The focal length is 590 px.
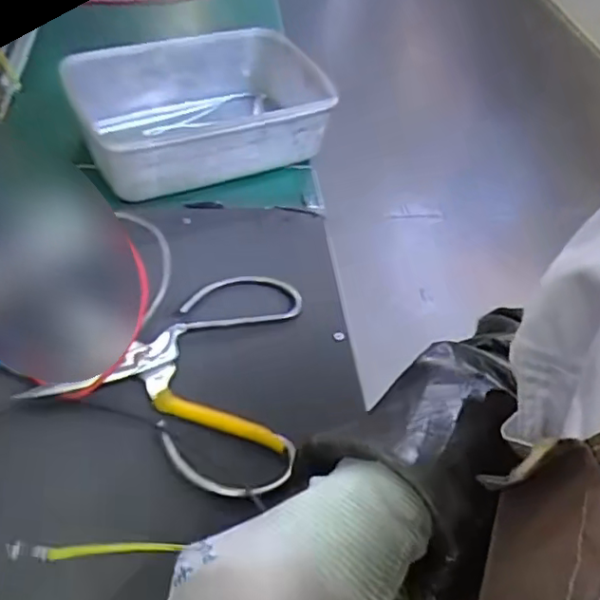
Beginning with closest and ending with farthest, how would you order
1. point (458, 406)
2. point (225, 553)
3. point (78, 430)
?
1. point (225, 553)
2. point (458, 406)
3. point (78, 430)

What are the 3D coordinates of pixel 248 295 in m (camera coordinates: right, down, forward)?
(-0.040, -0.003, 0.459)

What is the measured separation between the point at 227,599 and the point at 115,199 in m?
0.39

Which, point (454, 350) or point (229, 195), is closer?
point (454, 350)

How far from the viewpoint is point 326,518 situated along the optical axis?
0.23 meters

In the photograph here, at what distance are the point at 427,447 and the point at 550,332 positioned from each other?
70 mm

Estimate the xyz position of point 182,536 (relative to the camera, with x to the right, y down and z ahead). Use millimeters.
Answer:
(-68, 137, 343)

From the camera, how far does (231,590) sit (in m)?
0.21

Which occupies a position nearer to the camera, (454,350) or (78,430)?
(454,350)

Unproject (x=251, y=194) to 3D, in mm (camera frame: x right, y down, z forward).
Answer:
(-45, -98, 546)

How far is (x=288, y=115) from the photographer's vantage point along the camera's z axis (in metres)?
0.51

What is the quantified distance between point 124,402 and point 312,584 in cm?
20.8

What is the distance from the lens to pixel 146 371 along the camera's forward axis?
1.295ft

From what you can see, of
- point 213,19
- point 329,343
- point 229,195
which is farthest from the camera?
point 213,19

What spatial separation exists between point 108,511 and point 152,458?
39mm

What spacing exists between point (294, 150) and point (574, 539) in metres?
0.44

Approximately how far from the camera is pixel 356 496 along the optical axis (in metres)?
0.23

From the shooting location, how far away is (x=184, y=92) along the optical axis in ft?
1.98

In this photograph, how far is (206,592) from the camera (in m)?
0.21

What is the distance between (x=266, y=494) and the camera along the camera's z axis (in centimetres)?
35.0

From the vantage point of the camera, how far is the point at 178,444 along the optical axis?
14.25 inches

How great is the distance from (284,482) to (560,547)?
19.5cm

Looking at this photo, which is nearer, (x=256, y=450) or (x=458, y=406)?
(x=458, y=406)
